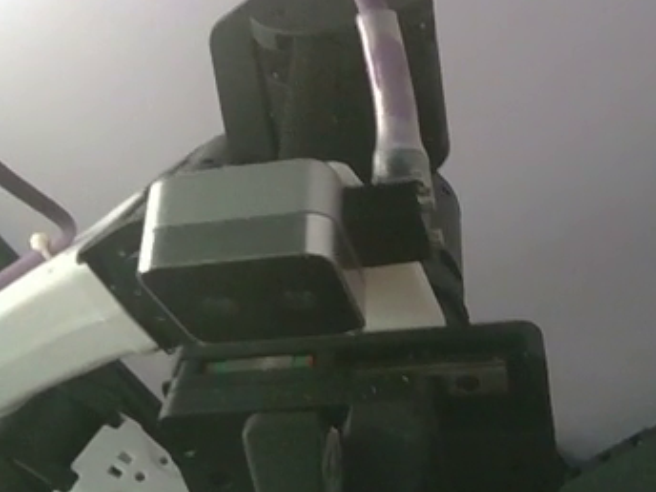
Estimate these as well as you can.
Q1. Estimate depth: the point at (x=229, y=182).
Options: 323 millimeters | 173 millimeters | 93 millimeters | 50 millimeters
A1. 173 millimeters

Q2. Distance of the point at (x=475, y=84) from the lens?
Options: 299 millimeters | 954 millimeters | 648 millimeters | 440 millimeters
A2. 648 millimeters

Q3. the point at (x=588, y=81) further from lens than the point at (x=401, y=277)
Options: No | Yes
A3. Yes

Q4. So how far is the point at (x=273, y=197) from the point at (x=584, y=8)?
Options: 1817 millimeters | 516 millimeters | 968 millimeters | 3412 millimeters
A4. 516 millimeters

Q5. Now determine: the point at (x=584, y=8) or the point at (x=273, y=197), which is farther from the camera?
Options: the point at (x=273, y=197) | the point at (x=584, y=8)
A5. the point at (x=584, y=8)

